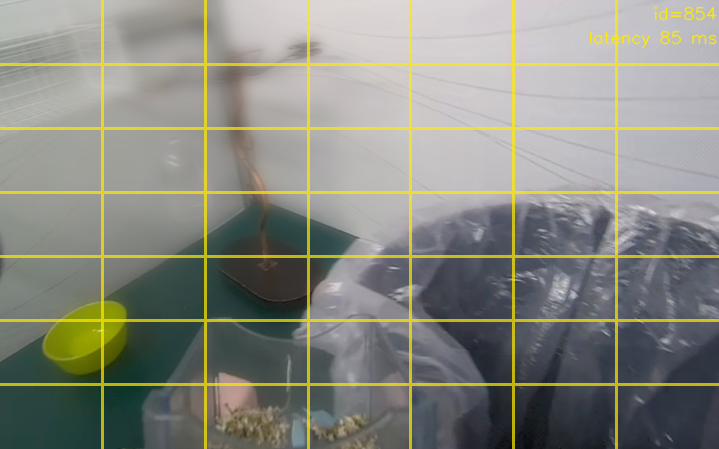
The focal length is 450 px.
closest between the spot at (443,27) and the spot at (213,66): the spot at (443,27)
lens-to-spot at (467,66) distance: 589 millimetres
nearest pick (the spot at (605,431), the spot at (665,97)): the spot at (605,431)
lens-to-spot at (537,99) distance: 564 millimetres
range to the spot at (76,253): 685 millimetres
